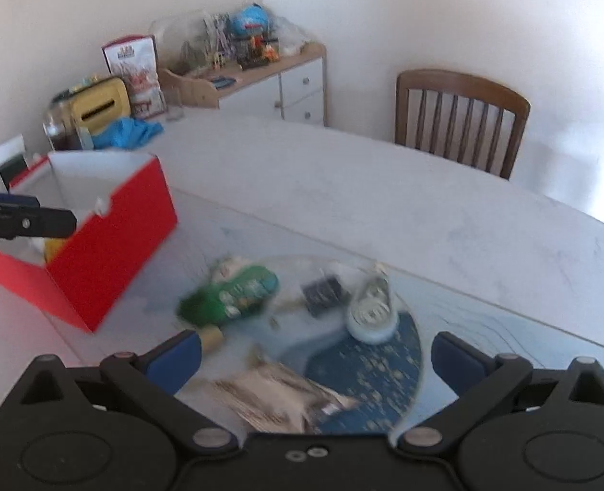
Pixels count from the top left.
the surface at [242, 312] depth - 34 centimetres
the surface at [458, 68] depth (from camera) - 101 centimetres
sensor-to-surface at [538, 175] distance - 107 centimetres
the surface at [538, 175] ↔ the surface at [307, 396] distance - 123 centimetres
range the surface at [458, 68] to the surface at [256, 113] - 69 centimetres
